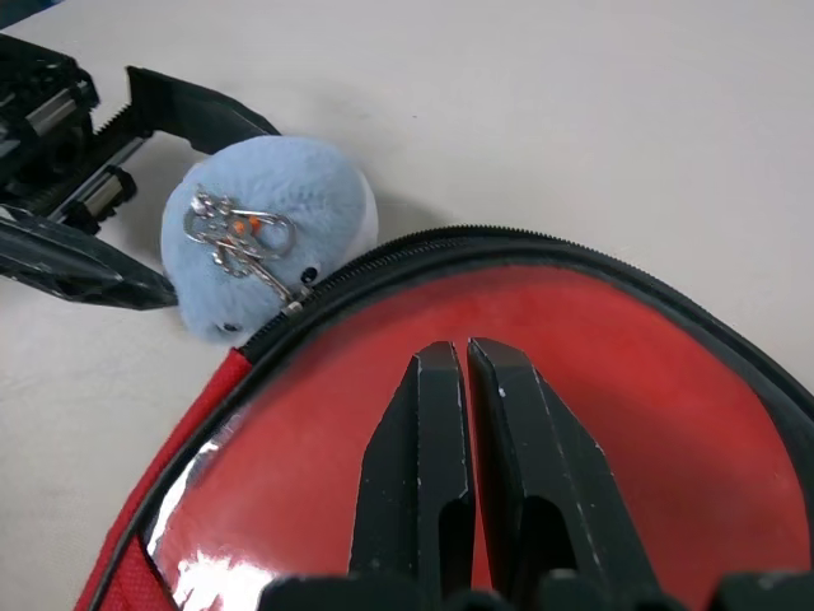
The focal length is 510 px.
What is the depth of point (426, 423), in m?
0.071
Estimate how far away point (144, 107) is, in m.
0.206
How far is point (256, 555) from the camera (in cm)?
11.8
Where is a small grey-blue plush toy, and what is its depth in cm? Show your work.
Location: (270, 215)
Edge pixels: (173, 283), (351, 164)
Apparent span = sqrt((351 - 173)**2 + (283 - 164)**2) = 214 px
Physical span ~ 6.4 cm
Distance from the camera = focal length * physical span / apparent span = 510 * 6.4 / 214 = 15.3 cm
